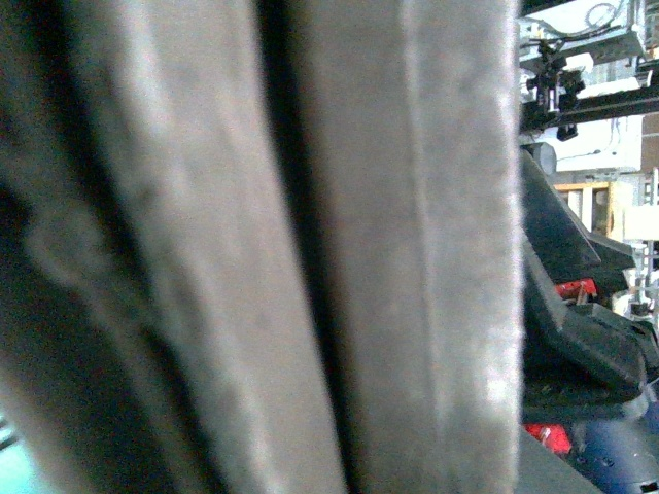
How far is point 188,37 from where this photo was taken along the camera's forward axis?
4.5 centimetres
